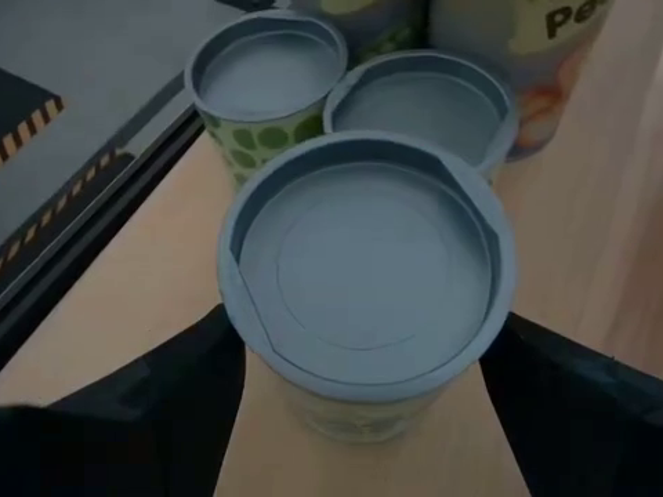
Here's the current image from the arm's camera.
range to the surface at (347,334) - 3 in
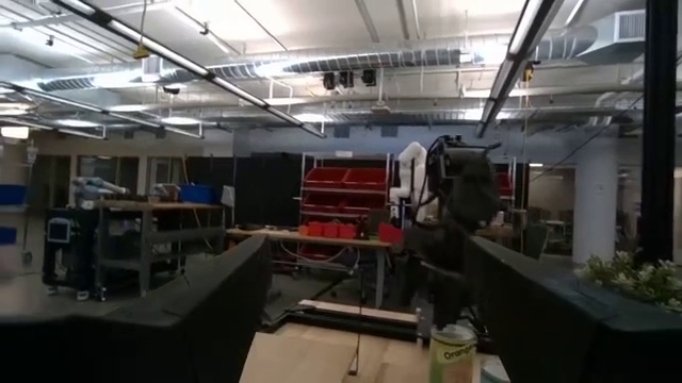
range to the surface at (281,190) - 145 in
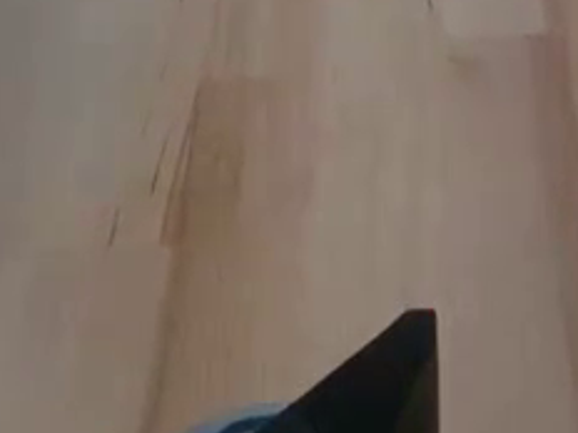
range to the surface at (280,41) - 13 in
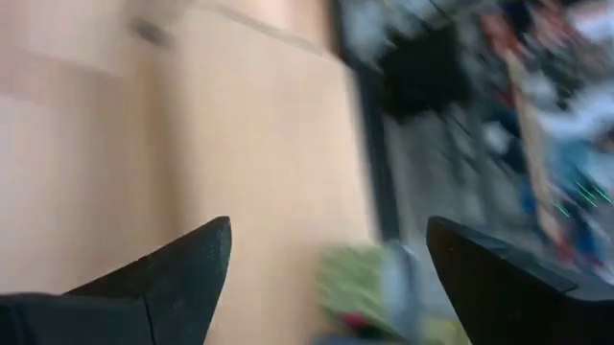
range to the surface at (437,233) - 4 in
